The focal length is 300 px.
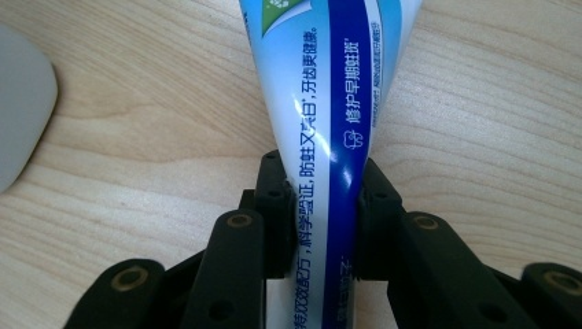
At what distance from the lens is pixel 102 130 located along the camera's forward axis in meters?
0.124

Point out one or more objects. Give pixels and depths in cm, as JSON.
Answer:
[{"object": "light wooden table", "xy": [151, 115], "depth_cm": 12.2}, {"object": "pale grey container", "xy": [19, 111], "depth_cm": 11.0}, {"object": "soft plastic toothpaste tube", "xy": [330, 130], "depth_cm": 7.1}]

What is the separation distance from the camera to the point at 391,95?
114 millimetres

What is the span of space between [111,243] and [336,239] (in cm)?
10.0

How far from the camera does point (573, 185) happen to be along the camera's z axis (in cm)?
10.9

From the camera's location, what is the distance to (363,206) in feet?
0.237

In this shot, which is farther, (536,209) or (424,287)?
(536,209)

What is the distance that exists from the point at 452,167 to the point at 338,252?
0.066 meters

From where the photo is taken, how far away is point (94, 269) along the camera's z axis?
12.5 centimetres

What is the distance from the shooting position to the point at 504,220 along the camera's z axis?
0.364 ft

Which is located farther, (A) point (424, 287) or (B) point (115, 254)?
(B) point (115, 254)

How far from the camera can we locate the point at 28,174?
12.7 cm

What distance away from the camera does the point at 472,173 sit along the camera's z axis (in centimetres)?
11.2

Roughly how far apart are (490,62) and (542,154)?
39mm

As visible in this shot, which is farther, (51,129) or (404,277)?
(51,129)

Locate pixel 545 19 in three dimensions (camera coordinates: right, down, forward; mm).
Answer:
(94, -53, 110)

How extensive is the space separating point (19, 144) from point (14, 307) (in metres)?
0.071

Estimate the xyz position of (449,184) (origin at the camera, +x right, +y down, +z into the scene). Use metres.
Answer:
(0.060, 0.008, 0.113)
